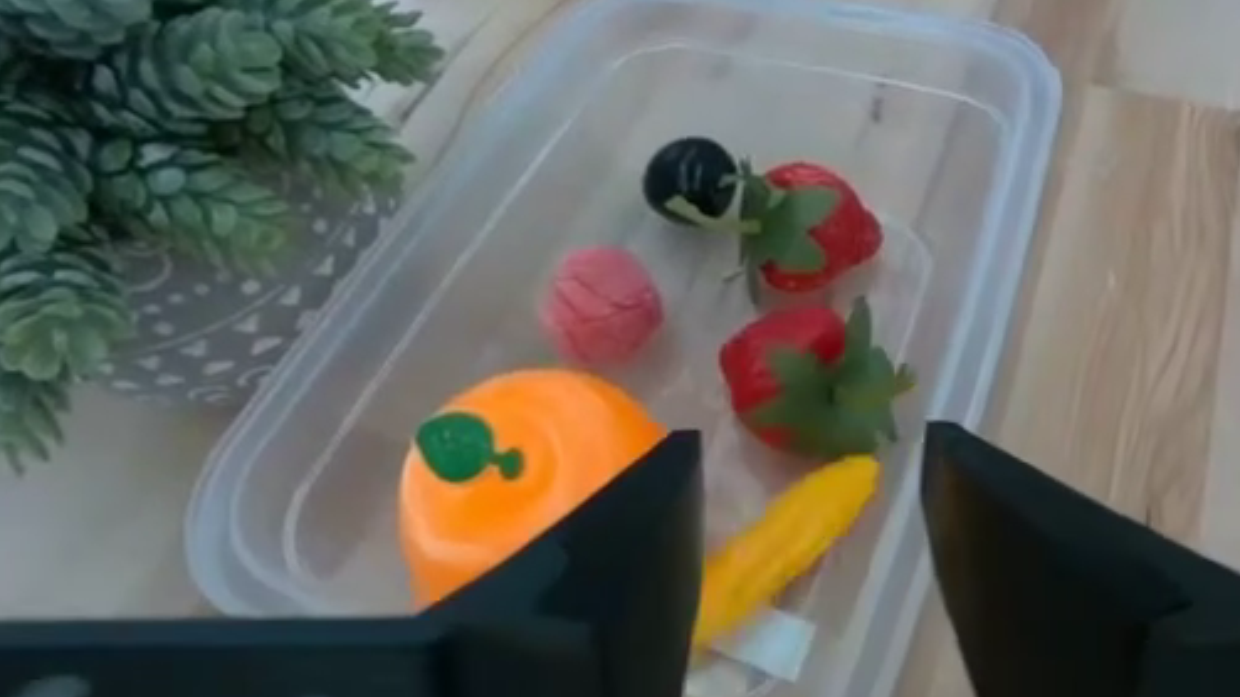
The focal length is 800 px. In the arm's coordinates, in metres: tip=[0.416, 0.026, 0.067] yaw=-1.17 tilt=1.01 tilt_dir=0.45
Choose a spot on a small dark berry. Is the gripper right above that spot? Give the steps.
Small dark berry: at (687, 176)
Where the gripper would land: (809, 623)
Gap right in the image ≈ -0.026 m
Gap up in the image ≈ 0.109 m
Image right, in the arm's axes = (cos(yaw), sin(yaw)) = (cos(-1.17), sin(-1.17)) = (0.390, -0.921)
Image up, in the arm's axes = (-sin(yaw), cos(yaw)) = (0.921, 0.390)
Move = gap right * image right + gap up * image up = -0.026 * (0.390, -0.921) + 0.109 * (0.921, 0.390) = (0.090, 0.066) m
Goal = tip + move = (0.416, 0.026) + (0.090, 0.066) = (0.506, 0.092) m
Distance to move = sqrt(0.090^2 + 0.066^2) = 0.112 m
Lined up (within 0.02 m)? 0.112 >= 0.02, so no
